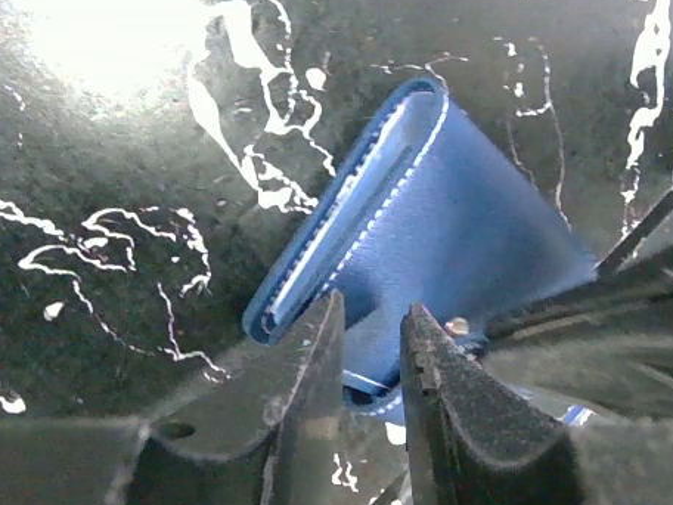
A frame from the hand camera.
> Distance of the surface at [45, 182] relative to the surface at [489, 46]?
approx 11.6 cm
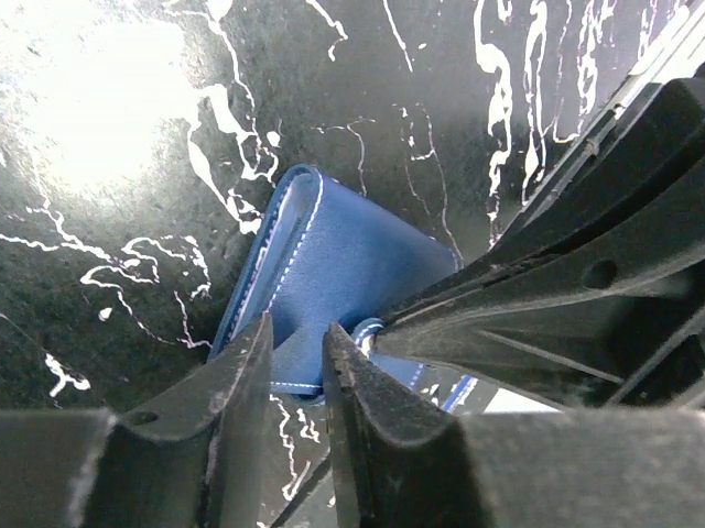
> Distance of the surface at [132, 142] relative to the surface at [89, 72]?
approx 1.9 cm
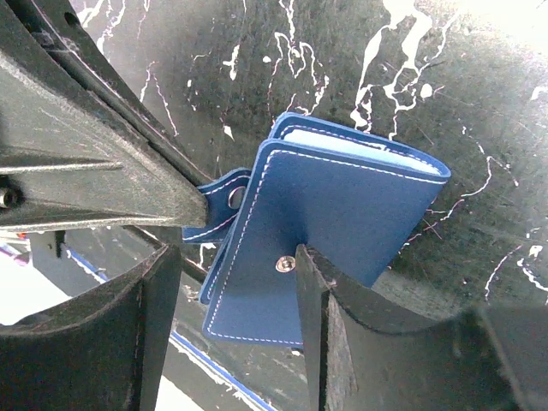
> Distance of the surface at [438, 96] relative to the surface at [208, 354]?
approx 23.2 cm
